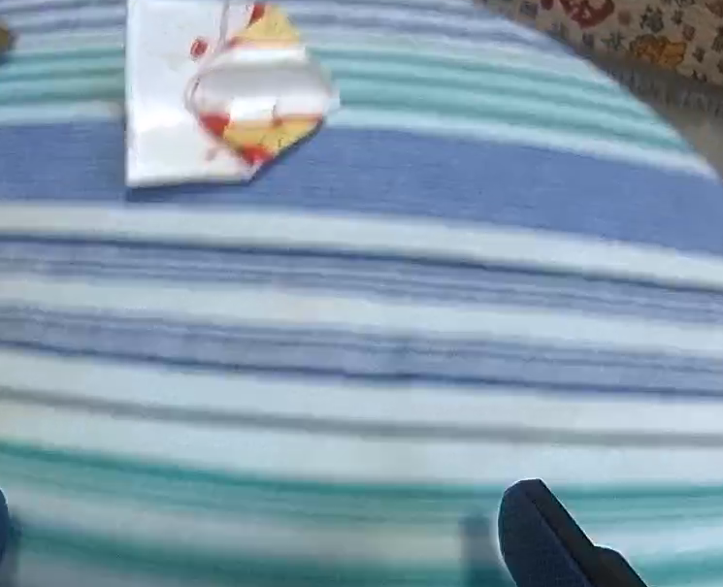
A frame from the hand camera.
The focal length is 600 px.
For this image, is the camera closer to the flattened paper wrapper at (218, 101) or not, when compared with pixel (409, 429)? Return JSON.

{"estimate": false}

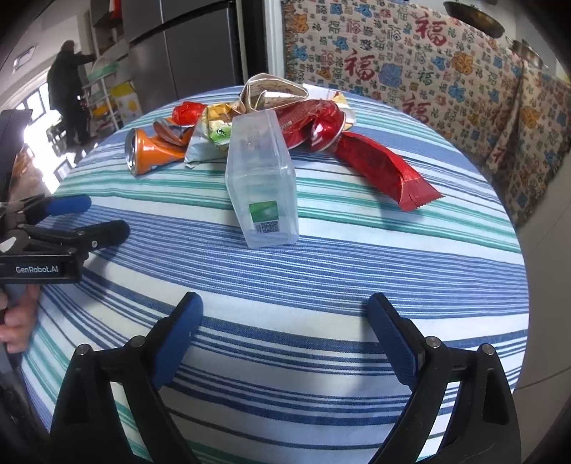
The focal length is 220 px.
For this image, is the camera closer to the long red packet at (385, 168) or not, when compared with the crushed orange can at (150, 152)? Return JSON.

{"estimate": true}

